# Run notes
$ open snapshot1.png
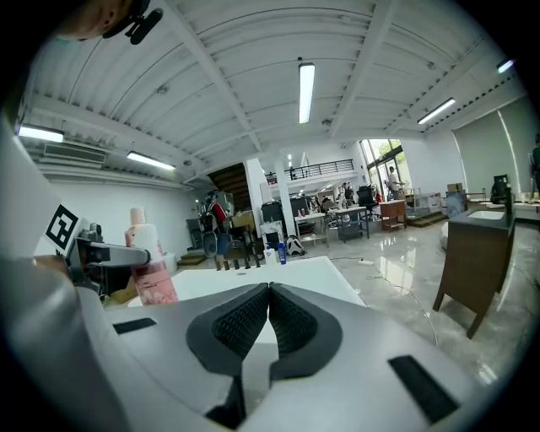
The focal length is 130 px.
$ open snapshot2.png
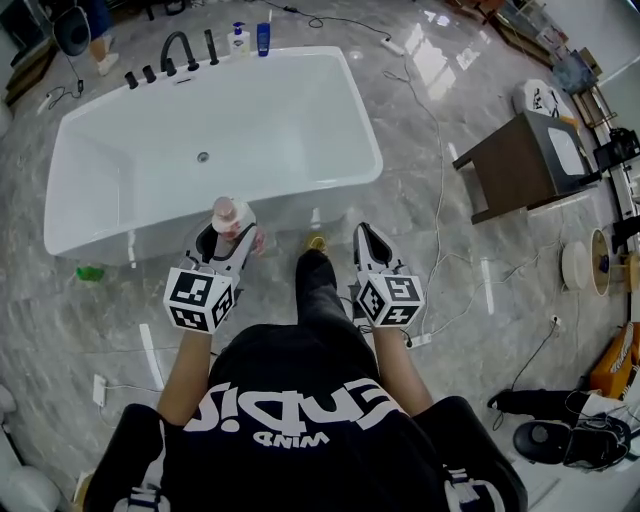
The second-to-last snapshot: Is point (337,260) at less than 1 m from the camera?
No.
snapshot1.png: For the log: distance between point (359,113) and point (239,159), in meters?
Approximately 3.14 m.
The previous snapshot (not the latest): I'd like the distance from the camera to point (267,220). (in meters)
Approximately 3.52 m.
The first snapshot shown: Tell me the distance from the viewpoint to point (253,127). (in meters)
Approximately 2.35 m.
